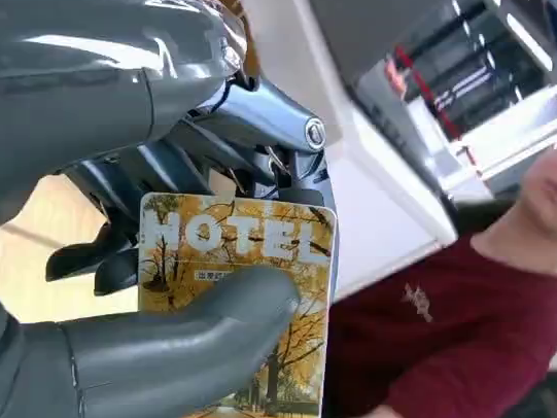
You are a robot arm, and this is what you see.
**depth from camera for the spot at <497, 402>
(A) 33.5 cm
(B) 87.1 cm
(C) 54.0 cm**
(C)

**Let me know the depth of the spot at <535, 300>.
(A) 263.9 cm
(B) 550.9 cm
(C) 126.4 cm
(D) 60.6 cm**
(D)

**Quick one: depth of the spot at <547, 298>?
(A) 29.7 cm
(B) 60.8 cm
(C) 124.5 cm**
(B)

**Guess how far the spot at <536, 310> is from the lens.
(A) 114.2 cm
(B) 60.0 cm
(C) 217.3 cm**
(B)

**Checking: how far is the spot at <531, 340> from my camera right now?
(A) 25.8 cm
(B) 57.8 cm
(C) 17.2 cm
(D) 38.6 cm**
(B)

